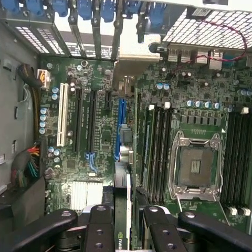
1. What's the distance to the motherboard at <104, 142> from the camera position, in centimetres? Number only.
29.6
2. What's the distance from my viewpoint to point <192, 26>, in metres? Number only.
0.214
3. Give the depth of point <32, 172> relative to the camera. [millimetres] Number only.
258
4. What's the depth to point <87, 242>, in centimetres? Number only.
7.5
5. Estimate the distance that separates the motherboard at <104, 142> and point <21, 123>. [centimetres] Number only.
11.3
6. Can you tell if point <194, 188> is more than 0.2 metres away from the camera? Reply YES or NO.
YES.
